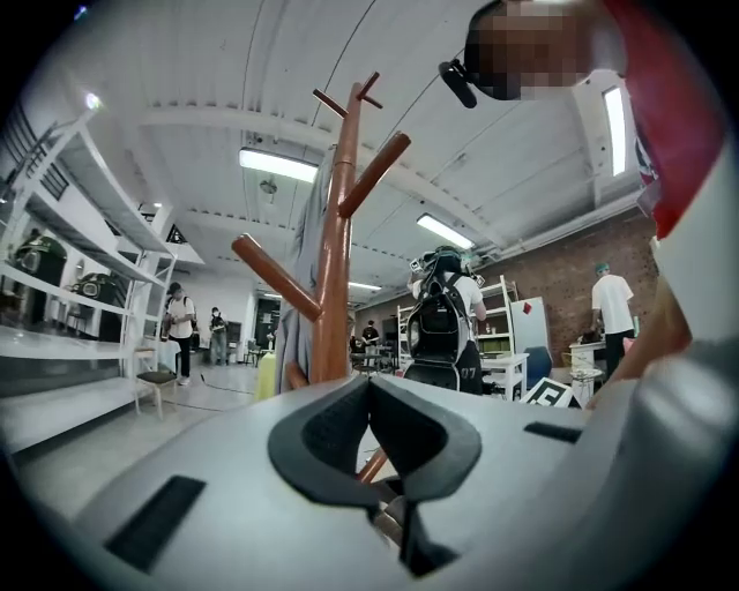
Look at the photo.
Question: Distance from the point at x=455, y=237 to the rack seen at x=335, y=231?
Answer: about 2.81 metres

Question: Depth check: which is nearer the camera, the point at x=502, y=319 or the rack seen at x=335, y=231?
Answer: the rack seen at x=335, y=231

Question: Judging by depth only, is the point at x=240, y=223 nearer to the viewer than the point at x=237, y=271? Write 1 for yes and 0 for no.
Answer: 1

